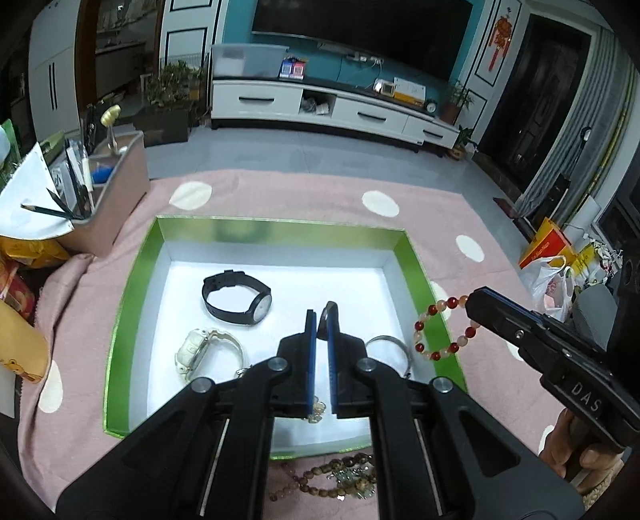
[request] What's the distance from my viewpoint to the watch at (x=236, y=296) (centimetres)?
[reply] The watch at (x=236, y=296) sits about 25.1 centimetres away.
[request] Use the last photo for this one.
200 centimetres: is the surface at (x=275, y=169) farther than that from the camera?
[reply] No
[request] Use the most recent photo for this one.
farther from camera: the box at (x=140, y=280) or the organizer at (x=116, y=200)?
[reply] The organizer lies farther out.
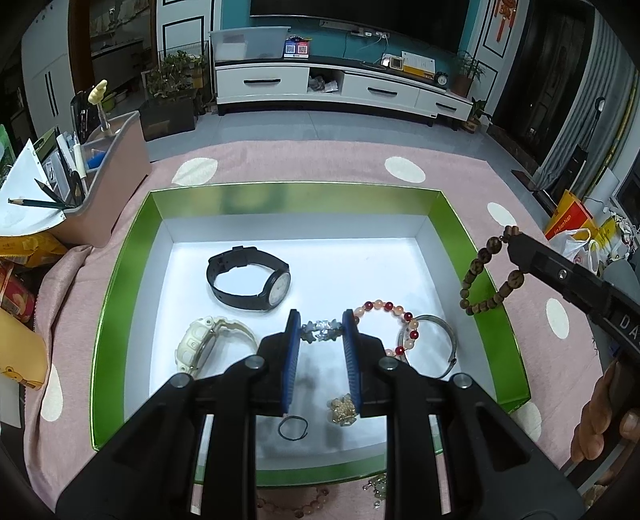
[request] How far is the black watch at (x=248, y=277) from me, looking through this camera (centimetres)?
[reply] 21.7 centimetres from the camera.
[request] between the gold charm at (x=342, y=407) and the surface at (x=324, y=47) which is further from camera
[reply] That would be the surface at (x=324, y=47).
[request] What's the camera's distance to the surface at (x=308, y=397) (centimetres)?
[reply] Somewhere near 16.0 centimetres.
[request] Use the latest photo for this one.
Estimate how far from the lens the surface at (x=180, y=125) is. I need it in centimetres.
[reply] Maybe 120.3 centimetres.
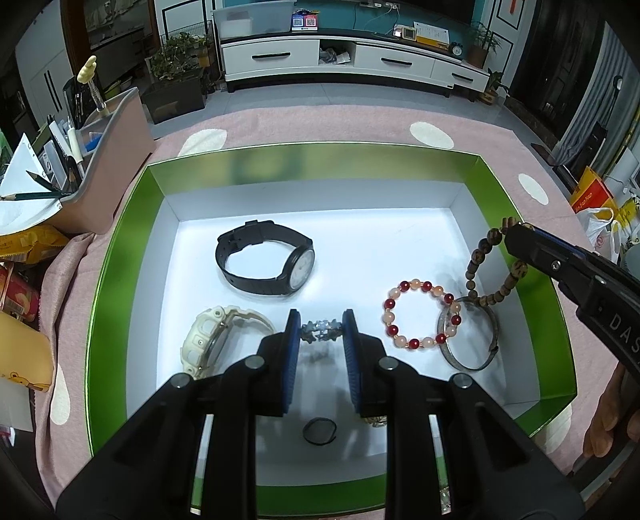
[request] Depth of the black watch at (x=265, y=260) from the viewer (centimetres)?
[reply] 18.9 centimetres, roughly.
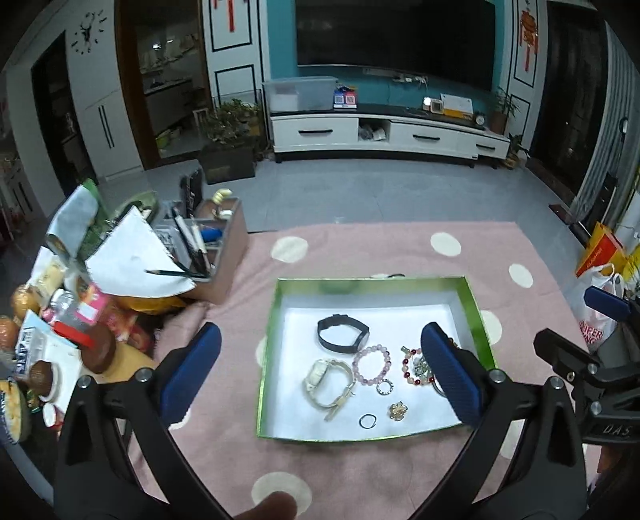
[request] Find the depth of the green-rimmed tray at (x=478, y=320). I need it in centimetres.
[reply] I'd estimate 27.3 centimetres.
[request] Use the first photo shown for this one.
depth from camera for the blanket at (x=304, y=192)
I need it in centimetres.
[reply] The camera is 39.6 centimetres from the blanket at (x=304, y=192).
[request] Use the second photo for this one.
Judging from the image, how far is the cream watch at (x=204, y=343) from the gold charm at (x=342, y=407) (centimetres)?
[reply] My estimate is 10.5 centimetres.
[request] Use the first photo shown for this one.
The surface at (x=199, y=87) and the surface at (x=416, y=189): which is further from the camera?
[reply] The more distant is the surface at (x=199, y=87).
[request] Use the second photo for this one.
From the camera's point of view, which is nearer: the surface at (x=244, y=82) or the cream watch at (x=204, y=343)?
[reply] The cream watch at (x=204, y=343), I think.
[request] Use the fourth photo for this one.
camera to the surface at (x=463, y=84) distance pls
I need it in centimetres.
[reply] Somewhere near 143.7 centimetres.
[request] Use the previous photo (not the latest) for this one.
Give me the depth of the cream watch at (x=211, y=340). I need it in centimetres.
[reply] Maybe 12.1 centimetres.
